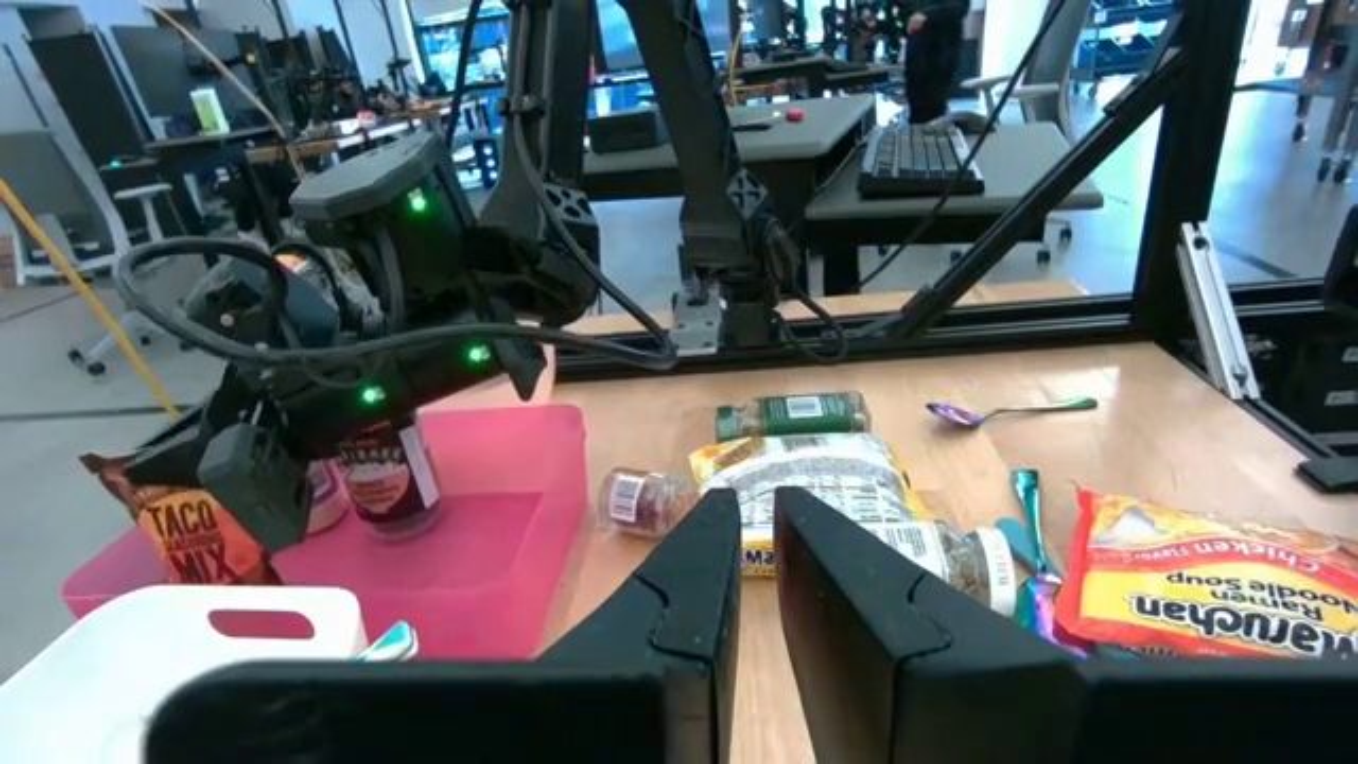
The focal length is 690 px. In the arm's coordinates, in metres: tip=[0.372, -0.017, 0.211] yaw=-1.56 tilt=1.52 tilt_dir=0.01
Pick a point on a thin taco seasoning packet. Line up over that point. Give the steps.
Thin taco seasoning packet: at (181, 537)
Spot straight below the gripper: below the picture
Offset right in the picture: about -0.311 m
Offset up in the picture: about 0.227 m
Picture right, in the arm's axes = (cos(yaw), sin(yaw)) = (cos(-1.56), sin(-1.56)) = (0.011, -1.000)
Picture up, in the arm's axes = (-sin(yaw), cos(yaw)) = (1.000, 0.011)
Move = offset right * picture right + offset up * picture up = -0.311 * (0.011, -1.000) + 0.227 * (1.000, 0.011) = (0.224, 0.313) m
New position = tip + move = (0.372, -0.017) + (0.224, 0.313) = (0.596, 0.296) m
Distance to move = sqrt(0.224^2 + 0.313^2) = 0.385 m
Already lined up (within 0.02 m)? 0.385 >= 0.02, so no
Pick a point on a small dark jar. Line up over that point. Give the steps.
Small dark jar: at (382, 472)
Spot straight below the gripper: below the picture
Offset right in the picture: about -0.224 m
Offset up in the picture: about 0.297 m
Picture right, in the arm's axes = (cos(yaw), sin(yaw)) = (cos(-1.56), sin(-1.56)) = (0.011, -1.000)
Picture up, in the arm's axes = (-sin(yaw), cos(yaw)) = (1.000, 0.011)
Move = offset right * picture right + offset up * picture up = -0.224 * (0.011, -1.000) + 0.297 * (1.000, 0.011) = (0.295, 0.227) m
New position = tip + move = (0.372, -0.017) + (0.295, 0.227) = (0.667, 0.210) m
Distance to move = sqrt(0.295^2 + 0.227^2) = 0.372 m
Already lined up (within 0.02 m)? 0.372 >= 0.02, so no
